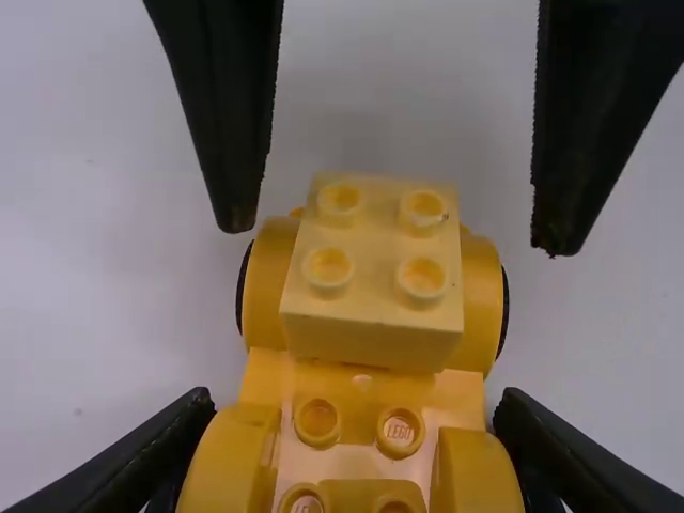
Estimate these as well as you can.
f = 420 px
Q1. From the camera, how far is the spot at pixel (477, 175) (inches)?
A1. 5.9 in

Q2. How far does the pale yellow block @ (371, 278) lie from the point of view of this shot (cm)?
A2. 7.8 cm

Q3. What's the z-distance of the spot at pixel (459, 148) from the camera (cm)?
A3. 15.8 cm

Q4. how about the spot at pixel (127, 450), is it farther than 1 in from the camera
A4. Yes

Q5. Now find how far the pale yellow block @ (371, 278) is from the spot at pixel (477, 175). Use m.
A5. 0.090 m

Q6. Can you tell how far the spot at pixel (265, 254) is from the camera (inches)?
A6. 3.6 in

